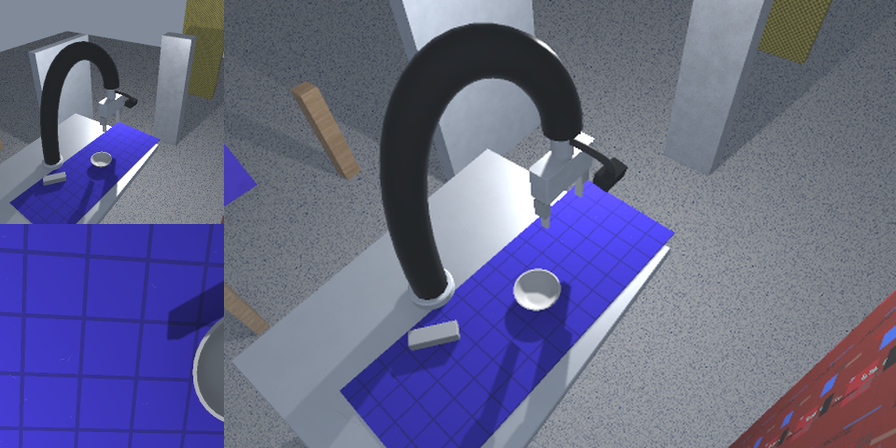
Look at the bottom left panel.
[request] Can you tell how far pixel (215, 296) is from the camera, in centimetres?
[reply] 25.7 centimetres
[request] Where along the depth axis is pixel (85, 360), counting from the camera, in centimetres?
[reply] 24.3 centimetres
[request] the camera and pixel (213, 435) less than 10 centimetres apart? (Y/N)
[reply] N
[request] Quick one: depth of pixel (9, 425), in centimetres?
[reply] 23.6 centimetres
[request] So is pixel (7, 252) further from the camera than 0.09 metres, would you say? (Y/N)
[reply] Y
